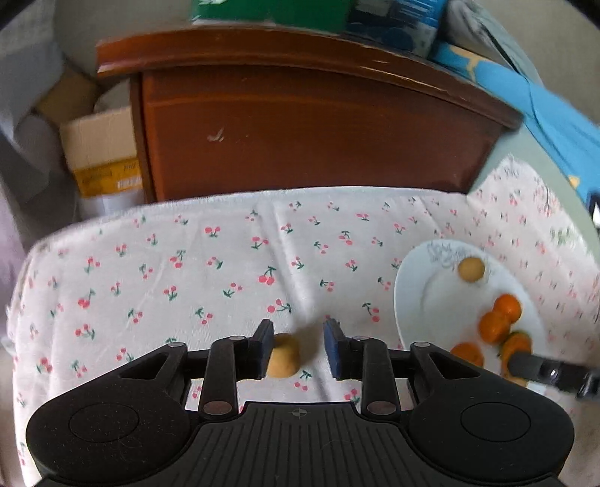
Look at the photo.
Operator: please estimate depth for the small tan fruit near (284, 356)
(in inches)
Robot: 6.6 in
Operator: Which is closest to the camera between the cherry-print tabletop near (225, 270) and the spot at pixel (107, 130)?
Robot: The cherry-print tabletop near (225, 270)
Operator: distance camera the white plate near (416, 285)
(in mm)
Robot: 234 mm
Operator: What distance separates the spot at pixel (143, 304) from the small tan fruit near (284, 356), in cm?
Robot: 11.4 cm
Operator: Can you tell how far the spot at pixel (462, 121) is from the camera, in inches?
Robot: 10.6 in
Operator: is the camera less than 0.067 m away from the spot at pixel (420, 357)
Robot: No
